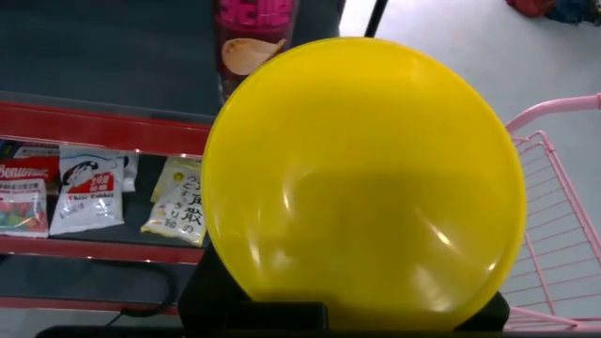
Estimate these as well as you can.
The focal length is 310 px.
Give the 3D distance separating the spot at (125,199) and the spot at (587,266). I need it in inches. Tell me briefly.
The spot at (125,199) and the spot at (587,266) are 77.3 in apart.
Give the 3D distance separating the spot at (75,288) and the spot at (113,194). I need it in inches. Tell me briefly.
The spot at (75,288) and the spot at (113,194) are 20.1 in apart.
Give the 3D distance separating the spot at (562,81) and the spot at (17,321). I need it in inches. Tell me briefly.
The spot at (562,81) and the spot at (17,321) are 133.6 in apart.
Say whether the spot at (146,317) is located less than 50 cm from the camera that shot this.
No.
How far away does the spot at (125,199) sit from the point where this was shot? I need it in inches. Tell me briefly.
The z-distance from the camera to the spot at (125,199) is 27.1 in.
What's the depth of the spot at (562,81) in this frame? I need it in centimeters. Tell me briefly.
The depth of the spot at (562,81) is 231.0 cm.
